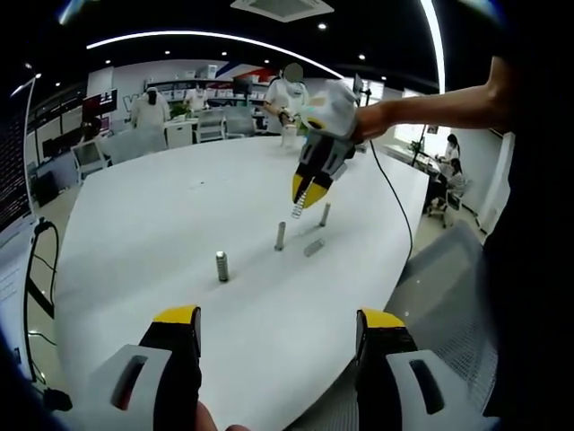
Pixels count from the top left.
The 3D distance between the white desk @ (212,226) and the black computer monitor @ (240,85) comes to 421.7 cm.
